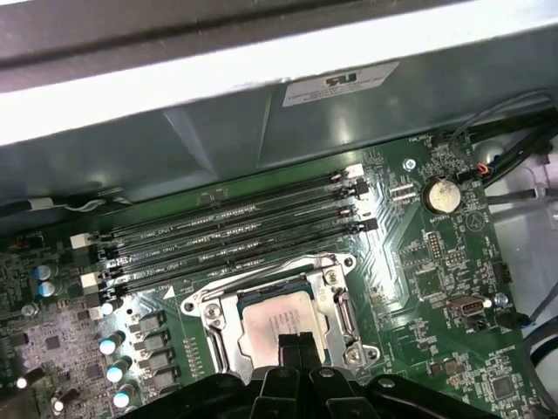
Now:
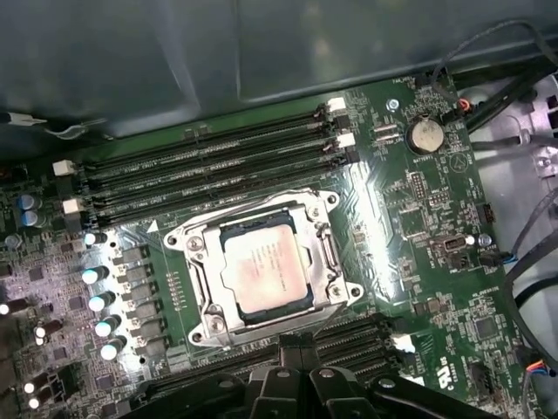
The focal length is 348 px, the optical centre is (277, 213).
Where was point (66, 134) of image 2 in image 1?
[84, 208]
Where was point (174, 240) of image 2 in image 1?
[191, 306]
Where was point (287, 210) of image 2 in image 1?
[304, 276]
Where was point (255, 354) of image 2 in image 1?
out of view
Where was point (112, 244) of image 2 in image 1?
[129, 311]
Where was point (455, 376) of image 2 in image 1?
out of view
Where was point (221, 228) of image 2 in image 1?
[239, 294]
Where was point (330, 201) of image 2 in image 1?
[346, 264]
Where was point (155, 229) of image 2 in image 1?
[172, 294]
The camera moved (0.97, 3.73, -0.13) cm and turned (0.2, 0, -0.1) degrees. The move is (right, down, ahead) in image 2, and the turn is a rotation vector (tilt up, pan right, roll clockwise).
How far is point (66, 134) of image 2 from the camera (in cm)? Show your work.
Same point in image 1: (84, 208)
Lens distortion: small
Without the rotation = (84, 208) rotated by (-0.2, 0, 0.1) degrees = (84, 209)
Parallax in y = 209 - 134 = 75 px
Pixels from centre = 209 - 213 = -4 px
Depth = (focal length * move down - pixels from centre * move ahead) / parallax = (348 * 3.73 - (-4) * (-0.13)) / 75 = (1298.04 - 0.52) / 75 = 1297.52 / 75 = 17.3 cm
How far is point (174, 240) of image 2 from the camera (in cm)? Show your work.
Same point in image 1: (191, 306)
Lens distortion: small
Without the rotation = (191, 306) rotated by (-0.2, 0, 0.1) degrees = (191, 307)
Parallax in y = 307 - 240 = 67 px
Pixels from centre = 307 - 213 = 94 px
Depth = (focal length * move down - pixels from centre * move ahead) / parallax = (348 * 3.73 - 94 * (-0.13)) / 67 = (1298.04 - (-12.22)) / 67 = 1310.26 / 67 = 19.6 cm
